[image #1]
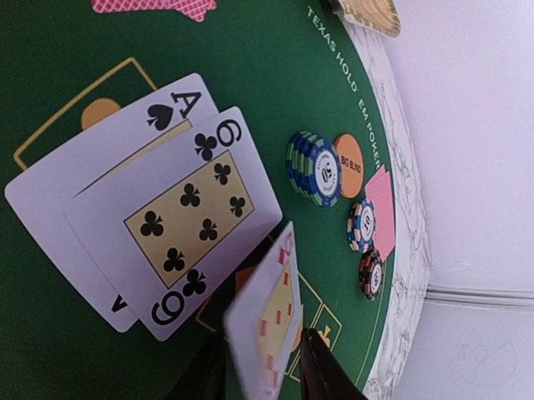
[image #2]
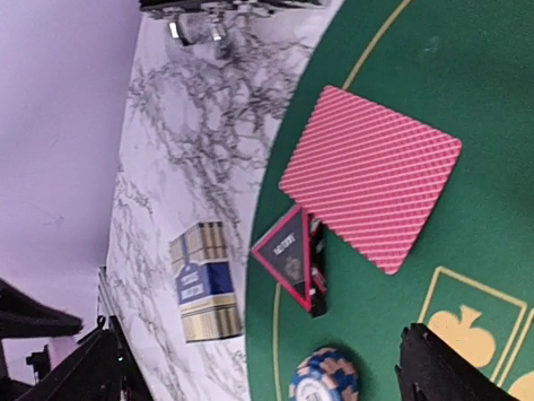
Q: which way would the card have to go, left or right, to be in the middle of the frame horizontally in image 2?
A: left
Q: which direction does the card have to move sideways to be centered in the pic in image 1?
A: right
